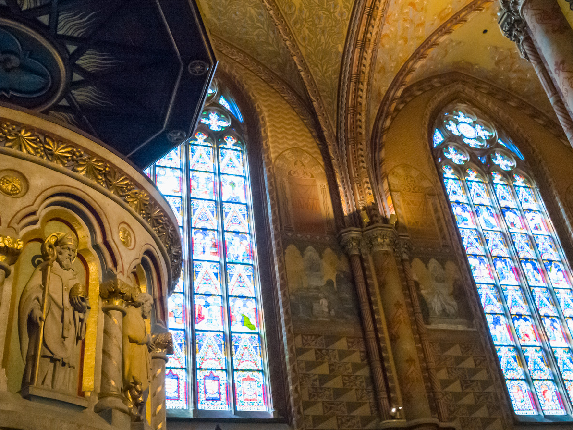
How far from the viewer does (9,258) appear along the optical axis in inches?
112

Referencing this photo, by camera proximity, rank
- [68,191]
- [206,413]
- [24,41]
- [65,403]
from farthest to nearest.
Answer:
[206,413], [24,41], [68,191], [65,403]

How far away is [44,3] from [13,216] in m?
1.57

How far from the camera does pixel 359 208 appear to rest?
37.6 ft

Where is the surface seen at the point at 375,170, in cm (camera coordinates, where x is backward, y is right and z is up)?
(-1233, 169, 85)

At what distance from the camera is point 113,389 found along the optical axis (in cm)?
300

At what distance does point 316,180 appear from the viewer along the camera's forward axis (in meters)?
11.9

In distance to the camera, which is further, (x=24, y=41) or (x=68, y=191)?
(x=24, y=41)

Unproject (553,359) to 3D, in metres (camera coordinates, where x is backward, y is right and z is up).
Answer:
(-11.57, 4.71, -2.57)

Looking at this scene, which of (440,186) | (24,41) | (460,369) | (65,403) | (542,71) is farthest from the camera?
(440,186)

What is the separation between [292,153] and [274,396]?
469 centimetres

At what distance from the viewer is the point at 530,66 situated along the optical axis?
49.1 ft

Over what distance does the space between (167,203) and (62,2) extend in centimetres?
140

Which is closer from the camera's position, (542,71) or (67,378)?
(67,378)

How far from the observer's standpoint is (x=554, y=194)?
1392 cm

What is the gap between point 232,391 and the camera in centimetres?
907

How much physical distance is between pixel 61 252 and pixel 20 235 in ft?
0.75

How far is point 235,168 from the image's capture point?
11.6 m

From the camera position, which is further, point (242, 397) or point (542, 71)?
point (242, 397)

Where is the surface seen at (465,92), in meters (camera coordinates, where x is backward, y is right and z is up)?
(-14.83, 4.04, 2.77)

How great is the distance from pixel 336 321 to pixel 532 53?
16.2 feet

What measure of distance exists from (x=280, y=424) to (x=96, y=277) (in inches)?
248

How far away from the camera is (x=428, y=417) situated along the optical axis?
9178mm
